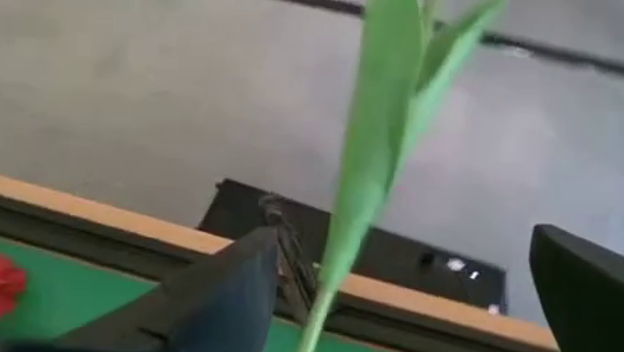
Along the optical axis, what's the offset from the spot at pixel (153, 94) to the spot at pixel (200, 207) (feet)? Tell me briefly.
Just about -0.6 ft.
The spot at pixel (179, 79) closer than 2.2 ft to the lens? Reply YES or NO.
NO.
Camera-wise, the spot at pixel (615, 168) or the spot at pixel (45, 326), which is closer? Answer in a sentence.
The spot at pixel (45, 326) is the nearer one.
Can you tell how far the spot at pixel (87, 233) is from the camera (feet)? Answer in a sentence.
The spot at pixel (87, 233) sits about 0.9 ft away.
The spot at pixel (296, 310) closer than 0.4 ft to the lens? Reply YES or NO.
NO.
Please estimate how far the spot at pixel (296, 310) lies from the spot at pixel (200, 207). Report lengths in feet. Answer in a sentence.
I get 3.3 ft.
